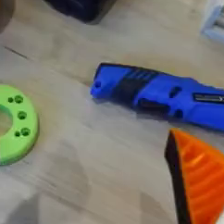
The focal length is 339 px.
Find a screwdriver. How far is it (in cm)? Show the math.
Location: (182, 104)
Endpoints: (185, 122), (195, 80)
Apparent size = sqrt((195 - 185)^2 + (122 - 80)^2) = 43 px
Physical size: about 4.8 cm
Depth = focal length * physical size / apparent size = 339 * 4.8 / 43 = 37.8 cm
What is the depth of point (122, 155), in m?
0.377
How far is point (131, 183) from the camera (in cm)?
36.6
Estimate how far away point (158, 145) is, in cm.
38.5
